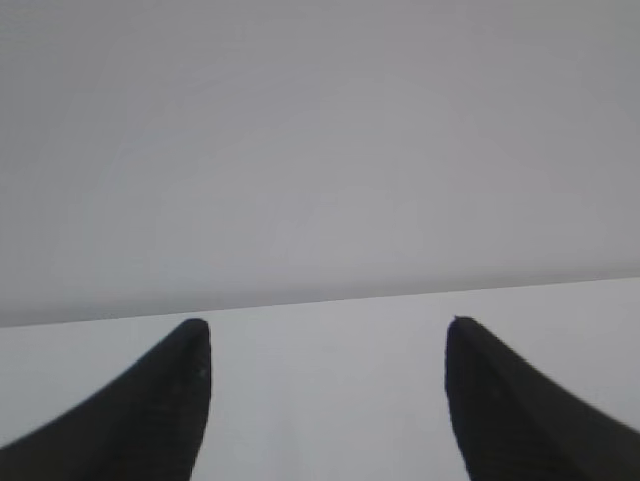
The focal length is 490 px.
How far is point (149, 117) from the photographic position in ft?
1.240

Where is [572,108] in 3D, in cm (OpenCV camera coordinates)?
(21.7, -11.3, 42.5)

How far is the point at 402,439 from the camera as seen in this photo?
32.9 cm

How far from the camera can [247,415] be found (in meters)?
0.345

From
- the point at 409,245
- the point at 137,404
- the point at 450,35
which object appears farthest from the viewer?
the point at 409,245

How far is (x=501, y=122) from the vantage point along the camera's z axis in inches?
16.60

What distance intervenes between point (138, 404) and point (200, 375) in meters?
0.028

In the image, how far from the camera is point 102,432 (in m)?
0.074

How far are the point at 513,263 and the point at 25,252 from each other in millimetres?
454

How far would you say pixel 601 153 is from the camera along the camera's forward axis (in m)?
0.452

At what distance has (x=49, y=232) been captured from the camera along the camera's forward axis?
41.5 centimetres

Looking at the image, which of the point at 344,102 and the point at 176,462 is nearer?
the point at 176,462

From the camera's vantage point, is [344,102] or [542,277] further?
[542,277]

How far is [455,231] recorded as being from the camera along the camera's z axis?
47.5 centimetres

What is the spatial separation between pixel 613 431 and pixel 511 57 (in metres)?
0.381

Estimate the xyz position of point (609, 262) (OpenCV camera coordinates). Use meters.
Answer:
(0.304, 0.023, 0.524)

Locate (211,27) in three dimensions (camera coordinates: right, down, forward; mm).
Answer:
(-78, -152, 350)

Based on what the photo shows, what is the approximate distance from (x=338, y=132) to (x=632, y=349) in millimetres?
300

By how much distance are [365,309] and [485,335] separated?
35.2 centimetres

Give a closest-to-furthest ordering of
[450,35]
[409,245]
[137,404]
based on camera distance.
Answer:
[137,404]
[450,35]
[409,245]

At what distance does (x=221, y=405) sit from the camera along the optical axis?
1.156ft

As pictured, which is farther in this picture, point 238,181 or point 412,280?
point 412,280

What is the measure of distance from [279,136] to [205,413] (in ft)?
1.016
